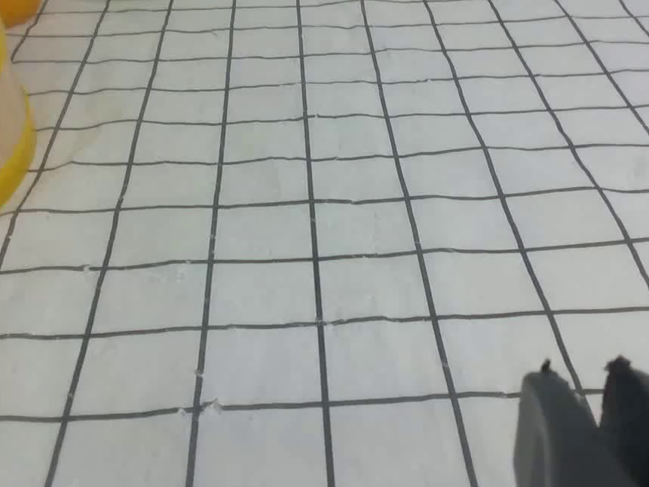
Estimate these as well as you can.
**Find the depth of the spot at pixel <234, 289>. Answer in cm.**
30.3 cm.

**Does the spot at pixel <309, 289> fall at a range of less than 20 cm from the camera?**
No.

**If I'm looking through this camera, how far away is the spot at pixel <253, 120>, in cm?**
40.7 cm.

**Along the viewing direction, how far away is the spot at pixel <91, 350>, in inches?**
11.0 in.

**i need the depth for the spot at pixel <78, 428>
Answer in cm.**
25.1 cm.

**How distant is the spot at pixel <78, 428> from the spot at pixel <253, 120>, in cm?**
21.6 cm.

